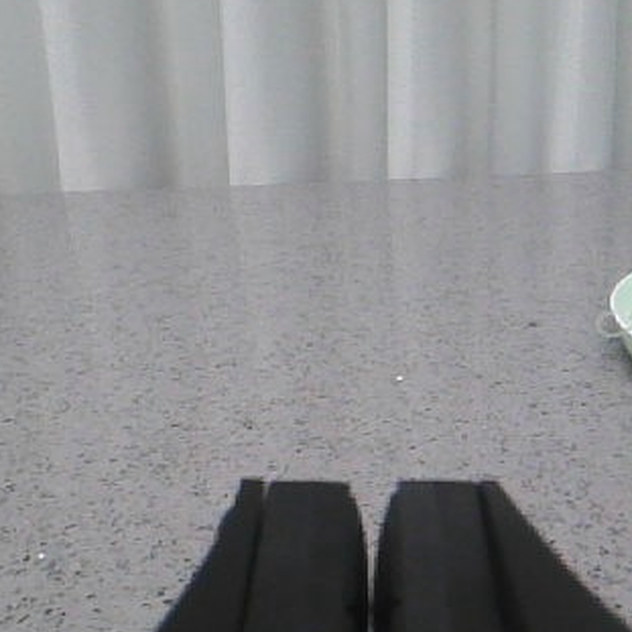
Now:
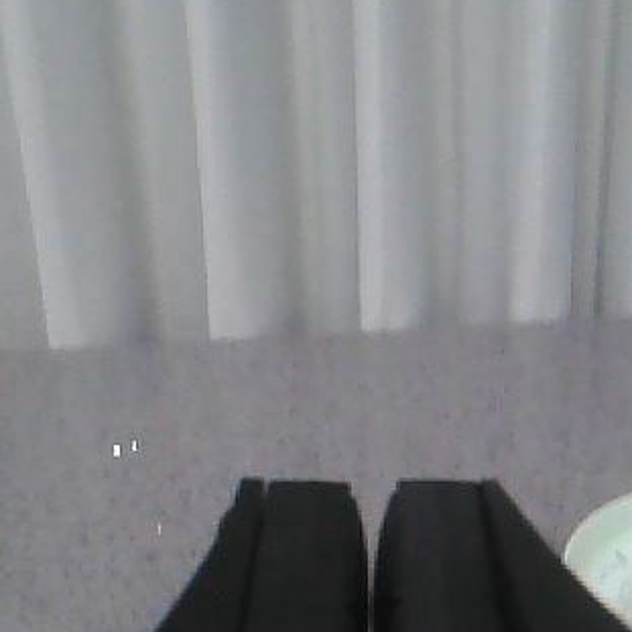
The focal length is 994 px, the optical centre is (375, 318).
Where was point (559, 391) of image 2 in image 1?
[601, 216]
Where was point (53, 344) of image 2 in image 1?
[66, 187]
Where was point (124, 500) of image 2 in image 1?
[133, 288]
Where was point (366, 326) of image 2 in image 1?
[395, 174]
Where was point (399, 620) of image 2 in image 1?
on the gripper
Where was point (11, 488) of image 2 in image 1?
[13, 281]
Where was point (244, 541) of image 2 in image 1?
on the gripper
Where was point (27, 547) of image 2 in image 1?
[27, 318]
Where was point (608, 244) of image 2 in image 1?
out of view
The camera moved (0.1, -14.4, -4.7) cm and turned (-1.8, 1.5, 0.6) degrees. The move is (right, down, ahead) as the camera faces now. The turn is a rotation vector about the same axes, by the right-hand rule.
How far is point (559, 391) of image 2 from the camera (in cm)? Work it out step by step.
Same point in image 1: (601, 216)
Lens distortion: small
Corrected for the turn = (601, 216) rotated by (1.8, -1.5, -0.6) degrees = (573, 183)
Disparity in y = 183 - 391 = -208 px
Pixels from centre = 183 - 318 = -135 px
Depth = (focal length * move down - pixels from centre * move ahead) / disparity = (994 * (-14.4) - (-135) * (-4.7)) / (-208) = (-14313.6 - 634.5) / (-208) = -14948.1 / (-208) = 71.9 cm
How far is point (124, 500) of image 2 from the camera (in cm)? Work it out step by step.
Same point in image 1: (133, 288)
Lens distortion: small
Corrected for the turn = (133, 288) rotated by (1.8, -1.5, -0.6) degrees = (104, 259)
Disparity in y = 259 - 500 = -241 px
Pixels from centre = 259 - 318 = -59 px
Depth = (focal length * move down - pixels from centre * move ahead) / disparity = (994 * (-14.4) - (-59) * (-4.7)) / (-241) = (-14313.6 - 277.3) / (-241) = -14590.9 / (-241) = 60.5 cm
